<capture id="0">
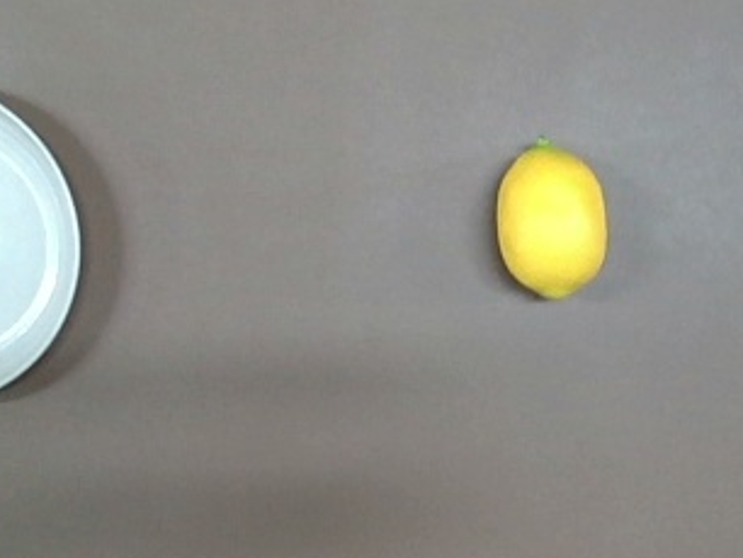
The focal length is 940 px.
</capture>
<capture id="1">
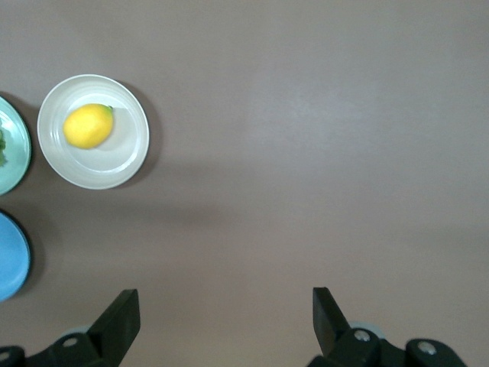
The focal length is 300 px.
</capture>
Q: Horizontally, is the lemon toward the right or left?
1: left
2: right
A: 1
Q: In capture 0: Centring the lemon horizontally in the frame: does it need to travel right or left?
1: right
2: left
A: 2
